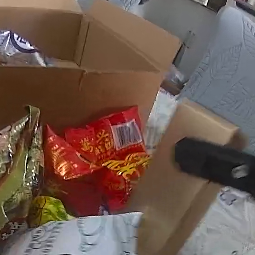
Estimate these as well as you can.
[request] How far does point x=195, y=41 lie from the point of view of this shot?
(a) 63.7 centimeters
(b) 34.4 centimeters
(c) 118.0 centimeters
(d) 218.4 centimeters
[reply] d
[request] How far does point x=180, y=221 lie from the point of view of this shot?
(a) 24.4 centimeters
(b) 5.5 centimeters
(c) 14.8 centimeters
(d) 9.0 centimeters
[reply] c
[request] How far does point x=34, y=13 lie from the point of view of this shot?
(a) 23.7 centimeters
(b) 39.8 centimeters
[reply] b
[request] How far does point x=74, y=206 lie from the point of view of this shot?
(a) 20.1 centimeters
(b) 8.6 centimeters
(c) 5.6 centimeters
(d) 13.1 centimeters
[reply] a
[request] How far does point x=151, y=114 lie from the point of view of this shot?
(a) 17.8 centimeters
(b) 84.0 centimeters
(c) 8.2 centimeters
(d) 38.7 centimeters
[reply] d
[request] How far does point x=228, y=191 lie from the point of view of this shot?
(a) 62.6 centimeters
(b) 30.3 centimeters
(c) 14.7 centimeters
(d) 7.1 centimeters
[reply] b
